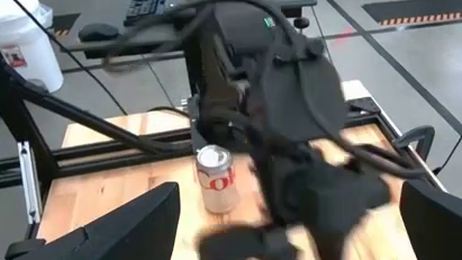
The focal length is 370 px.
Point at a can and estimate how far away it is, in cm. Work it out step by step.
Pixel: (214, 158)
Endpoints: (199, 181), (233, 176)
Size in the image = √((233 - 199)² + (181 - 176)²) = 34 px
True size ≈ 5.9 cm
Depth = focal length × true size / size in the image = 370 × 5.9 / 34 = 64.2 cm
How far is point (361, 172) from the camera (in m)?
0.285
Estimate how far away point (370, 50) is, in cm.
295.2
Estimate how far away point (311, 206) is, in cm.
28.7
